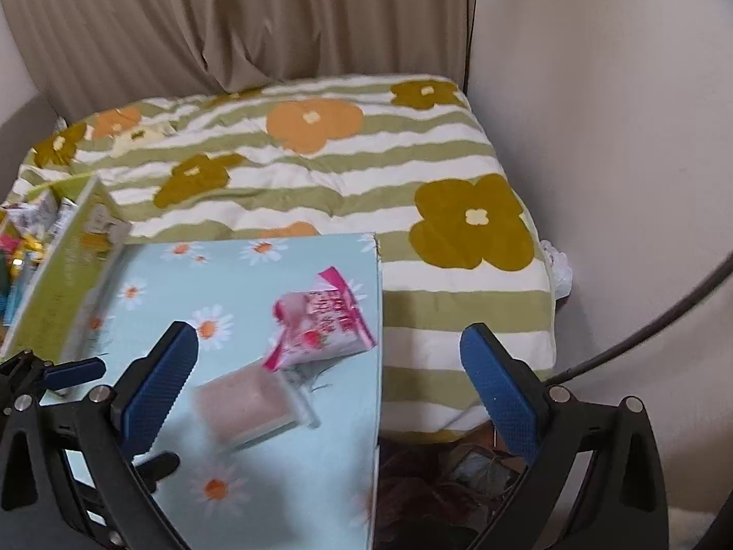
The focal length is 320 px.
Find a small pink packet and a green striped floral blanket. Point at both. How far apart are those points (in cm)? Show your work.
Small pink packet: at (321, 325), depth ~ 27.4 cm
Green striped floral blanket: at (392, 158), depth ~ 74.0 cm
Gap across the image ~ 31.6 cm
Depth gap = 74.0 - 27.4 = 46.6 cm
Straight-line distance = sqrt(gap across the image**2 + depth gap**2) = sqrt(31.6**2 + 46.6**2) = 56.3 cm
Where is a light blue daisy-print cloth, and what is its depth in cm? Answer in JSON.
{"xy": [298, 490], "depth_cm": 20.6}
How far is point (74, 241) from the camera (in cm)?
31.1
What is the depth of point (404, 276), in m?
0.546
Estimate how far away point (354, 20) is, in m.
1.037
